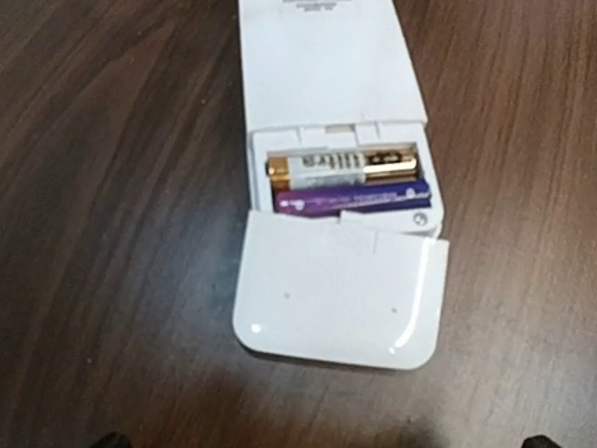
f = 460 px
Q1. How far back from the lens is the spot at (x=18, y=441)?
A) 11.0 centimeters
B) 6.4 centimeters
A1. A

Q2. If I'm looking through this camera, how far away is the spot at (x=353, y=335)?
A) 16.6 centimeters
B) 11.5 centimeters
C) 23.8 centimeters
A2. B

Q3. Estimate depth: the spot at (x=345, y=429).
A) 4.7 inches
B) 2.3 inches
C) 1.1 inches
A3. A

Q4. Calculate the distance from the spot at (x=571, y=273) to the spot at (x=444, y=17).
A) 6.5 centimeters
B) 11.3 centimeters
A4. B

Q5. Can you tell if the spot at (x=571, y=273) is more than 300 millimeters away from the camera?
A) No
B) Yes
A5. A

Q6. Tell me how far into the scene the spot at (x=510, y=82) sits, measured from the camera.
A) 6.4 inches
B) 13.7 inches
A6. A

